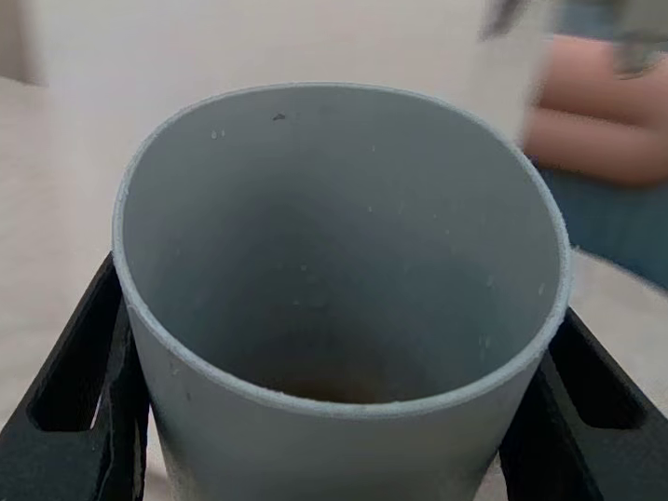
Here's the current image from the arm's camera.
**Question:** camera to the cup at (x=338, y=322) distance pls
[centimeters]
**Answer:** 15.7 centimeters

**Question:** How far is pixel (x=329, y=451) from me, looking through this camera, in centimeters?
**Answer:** 7.5 centimeters

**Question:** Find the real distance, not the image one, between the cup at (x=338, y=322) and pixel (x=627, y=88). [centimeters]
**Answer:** 111.1 centimeters

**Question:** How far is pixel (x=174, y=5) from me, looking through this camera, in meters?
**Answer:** 0.174 meters

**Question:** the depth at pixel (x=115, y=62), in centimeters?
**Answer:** 19.0 centimeters

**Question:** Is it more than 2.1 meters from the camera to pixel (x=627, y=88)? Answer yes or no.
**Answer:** No

